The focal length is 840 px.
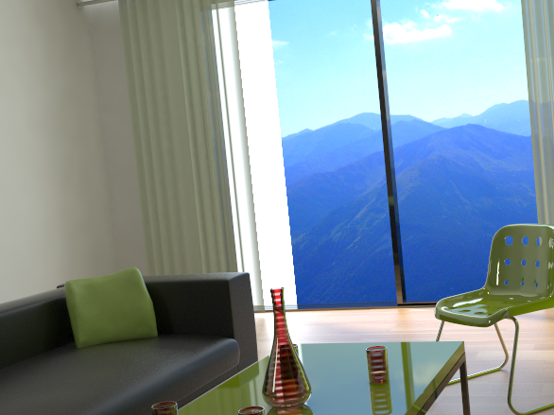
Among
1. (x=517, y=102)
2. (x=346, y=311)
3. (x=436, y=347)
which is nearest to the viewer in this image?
(x=436, y=347)

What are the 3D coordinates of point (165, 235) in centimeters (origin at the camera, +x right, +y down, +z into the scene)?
(-88, 23, 681)

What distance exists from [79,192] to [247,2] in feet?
6.54

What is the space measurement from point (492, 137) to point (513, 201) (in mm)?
980

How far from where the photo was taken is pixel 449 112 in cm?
1204

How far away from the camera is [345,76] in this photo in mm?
12300

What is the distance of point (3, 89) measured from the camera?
20.0 feet

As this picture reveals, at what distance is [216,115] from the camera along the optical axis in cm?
651

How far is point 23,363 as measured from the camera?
382cm

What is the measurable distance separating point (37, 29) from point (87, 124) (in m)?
0.85

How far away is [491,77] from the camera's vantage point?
1180 centimetres

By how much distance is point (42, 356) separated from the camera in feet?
12.9

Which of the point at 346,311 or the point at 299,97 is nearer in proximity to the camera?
the point at 346,311

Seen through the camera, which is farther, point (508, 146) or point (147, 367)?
point (508, 146)

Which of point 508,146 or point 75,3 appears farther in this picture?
point 508,146

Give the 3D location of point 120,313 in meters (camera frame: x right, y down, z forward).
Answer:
(-0.75, 0.51, 4.12)

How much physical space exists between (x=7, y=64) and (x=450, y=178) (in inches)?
293

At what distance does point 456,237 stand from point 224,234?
6.31m

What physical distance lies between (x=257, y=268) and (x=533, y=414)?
3297 millimetres

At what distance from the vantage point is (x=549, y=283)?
374 centimetres

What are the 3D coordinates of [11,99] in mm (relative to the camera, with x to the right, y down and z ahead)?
(-1874, -766, 6168)

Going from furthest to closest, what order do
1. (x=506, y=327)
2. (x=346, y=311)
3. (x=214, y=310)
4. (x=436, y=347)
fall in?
(x=346, y=311)
(x=506, y=327)
(x=214, y=310)
(x=436, y=347)

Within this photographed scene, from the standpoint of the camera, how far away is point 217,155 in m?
6.59
